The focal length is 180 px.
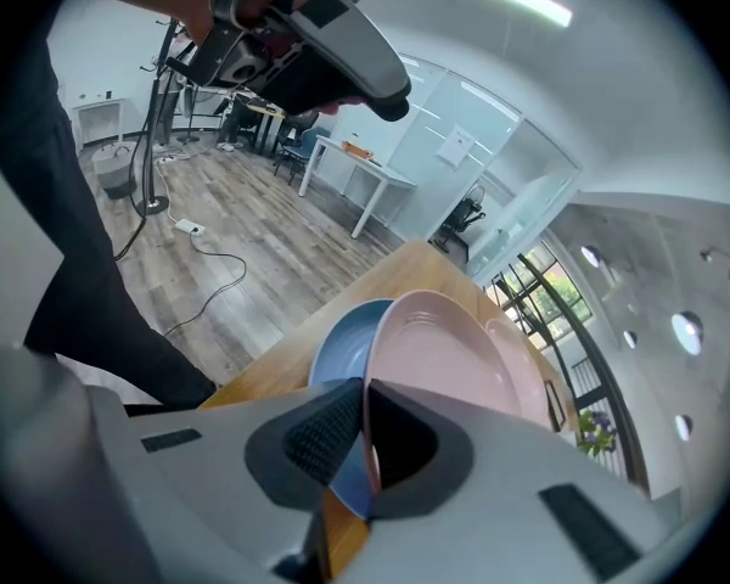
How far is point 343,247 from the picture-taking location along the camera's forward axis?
5.845ft

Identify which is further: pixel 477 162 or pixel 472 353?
pixel 477 162

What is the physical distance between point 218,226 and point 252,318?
86.2 centimetres

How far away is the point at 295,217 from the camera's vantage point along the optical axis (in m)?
1.729

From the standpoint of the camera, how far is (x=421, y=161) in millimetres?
2090

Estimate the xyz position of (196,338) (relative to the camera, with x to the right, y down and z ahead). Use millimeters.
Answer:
(-807, 224, 684)

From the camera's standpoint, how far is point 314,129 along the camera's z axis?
208.9 cm

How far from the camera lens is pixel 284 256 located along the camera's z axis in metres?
1.316

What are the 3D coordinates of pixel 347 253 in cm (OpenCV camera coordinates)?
(-16.9, -36.8, 173.6)

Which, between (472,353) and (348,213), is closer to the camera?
(472,353)

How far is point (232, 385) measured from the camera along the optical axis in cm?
12.3

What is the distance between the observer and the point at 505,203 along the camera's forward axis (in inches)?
141.29

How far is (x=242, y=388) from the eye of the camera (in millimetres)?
125

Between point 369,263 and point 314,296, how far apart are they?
2.503ft

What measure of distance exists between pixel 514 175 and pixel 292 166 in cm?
474.8

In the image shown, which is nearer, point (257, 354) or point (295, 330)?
point (295, 330)

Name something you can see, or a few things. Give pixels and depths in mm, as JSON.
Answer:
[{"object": "blue plate", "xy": [338, 349], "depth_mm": 171}]

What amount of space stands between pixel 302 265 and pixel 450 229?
372.3 cm
